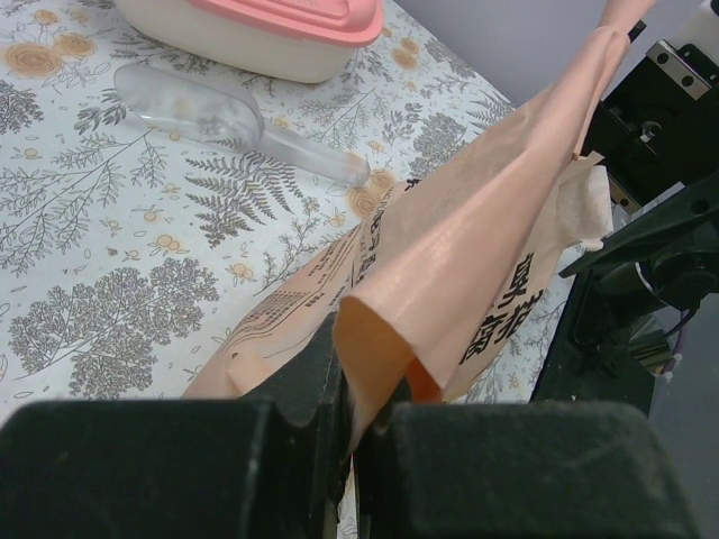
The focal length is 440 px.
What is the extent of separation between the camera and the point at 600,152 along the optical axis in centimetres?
30.0

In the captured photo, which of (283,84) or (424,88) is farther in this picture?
(424,88)

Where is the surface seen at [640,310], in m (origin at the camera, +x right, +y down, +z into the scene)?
(0.321, 0.041, 0.482)

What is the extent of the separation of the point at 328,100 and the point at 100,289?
1.041 feet

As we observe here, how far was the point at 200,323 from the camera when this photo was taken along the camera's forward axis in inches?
12.47

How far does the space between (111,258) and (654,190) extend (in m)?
0.38

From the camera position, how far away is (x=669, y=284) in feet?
1.40

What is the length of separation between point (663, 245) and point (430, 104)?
36.1cm

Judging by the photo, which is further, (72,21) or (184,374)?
(72,21)

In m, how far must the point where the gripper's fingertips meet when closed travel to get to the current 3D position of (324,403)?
0.07

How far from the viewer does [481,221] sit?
7.1 cm

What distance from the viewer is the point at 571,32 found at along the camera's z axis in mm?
613

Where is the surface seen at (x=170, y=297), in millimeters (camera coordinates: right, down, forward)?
(-130, 17, 317)

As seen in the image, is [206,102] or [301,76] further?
[301,76]

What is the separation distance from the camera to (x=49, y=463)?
0.03 meters

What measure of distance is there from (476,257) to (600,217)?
0.21m

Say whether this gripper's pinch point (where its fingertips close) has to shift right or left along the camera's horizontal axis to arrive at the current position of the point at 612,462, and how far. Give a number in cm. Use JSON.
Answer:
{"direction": "right", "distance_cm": 2.0}

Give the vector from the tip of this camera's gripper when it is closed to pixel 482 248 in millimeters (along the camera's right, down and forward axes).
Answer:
(22, -22, -79)

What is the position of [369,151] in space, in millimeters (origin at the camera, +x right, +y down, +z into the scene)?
(20, -133, 479)

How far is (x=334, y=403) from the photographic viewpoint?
0.255ft

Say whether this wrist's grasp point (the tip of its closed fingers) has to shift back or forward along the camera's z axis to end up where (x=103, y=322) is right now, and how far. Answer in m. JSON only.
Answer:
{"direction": "forward", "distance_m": 0.142}

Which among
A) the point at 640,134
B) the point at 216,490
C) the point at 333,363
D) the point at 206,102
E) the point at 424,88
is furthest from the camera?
the point at 424,88

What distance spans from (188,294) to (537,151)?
0.29 m

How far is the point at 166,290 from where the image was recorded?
12.54 inches

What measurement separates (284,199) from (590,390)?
0.36m

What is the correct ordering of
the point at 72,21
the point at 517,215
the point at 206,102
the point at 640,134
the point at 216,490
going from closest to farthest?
the point at 216,490
the point at 517,215
the point at 640,134
the point at 206,102
the point at 72,21

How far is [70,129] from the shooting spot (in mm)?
348
